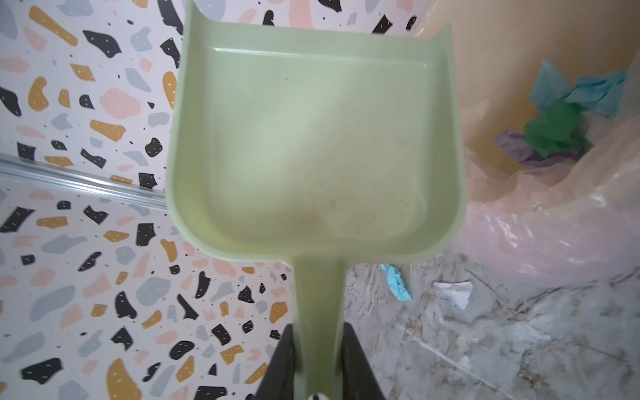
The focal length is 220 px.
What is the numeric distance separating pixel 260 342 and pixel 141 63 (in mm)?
568

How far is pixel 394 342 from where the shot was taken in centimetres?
47.2

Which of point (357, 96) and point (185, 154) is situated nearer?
point (185, 154)

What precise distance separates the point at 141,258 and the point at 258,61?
0.55 metres

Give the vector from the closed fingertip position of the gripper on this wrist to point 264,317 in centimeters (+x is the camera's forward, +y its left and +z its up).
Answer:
(47.6, 12.9, -19.9)

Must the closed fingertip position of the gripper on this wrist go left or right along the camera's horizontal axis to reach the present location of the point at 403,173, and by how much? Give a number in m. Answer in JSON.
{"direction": "right", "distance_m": 0.045}

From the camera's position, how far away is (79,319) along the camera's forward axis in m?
0.40

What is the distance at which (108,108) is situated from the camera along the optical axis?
416mm

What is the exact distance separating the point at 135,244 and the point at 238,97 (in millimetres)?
548

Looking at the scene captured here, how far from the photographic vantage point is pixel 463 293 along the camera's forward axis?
0.38m

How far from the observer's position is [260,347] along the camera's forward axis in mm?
525

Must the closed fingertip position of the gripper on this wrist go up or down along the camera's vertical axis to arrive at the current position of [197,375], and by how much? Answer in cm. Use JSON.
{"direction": "down", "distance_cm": 25.0}

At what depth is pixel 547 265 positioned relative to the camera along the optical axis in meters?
0.13

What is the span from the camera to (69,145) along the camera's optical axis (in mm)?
447

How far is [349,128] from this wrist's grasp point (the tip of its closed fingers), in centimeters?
9.4

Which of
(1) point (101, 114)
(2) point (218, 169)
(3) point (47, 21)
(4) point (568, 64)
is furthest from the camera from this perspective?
(1) point (101, 114)

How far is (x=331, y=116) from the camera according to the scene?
0.377ft

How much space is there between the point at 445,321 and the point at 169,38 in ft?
2.11

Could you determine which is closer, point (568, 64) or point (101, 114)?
point (568, 64)

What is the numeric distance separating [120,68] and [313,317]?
20.23 inches

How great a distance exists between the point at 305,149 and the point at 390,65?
61 mm

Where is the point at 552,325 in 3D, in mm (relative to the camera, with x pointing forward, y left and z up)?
(291, -308, -137)

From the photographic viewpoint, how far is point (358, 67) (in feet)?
0.38

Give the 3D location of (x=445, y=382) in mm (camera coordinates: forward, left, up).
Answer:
(379, -219, -270)

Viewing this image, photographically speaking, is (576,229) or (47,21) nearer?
(576,229)

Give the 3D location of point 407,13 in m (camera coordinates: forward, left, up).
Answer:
(0.397, -0.162, 0.328)

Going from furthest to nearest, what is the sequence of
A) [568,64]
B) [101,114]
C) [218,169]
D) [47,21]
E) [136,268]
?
[136,268] > [101,114] > [47,21] > [568,64] > [218,169]
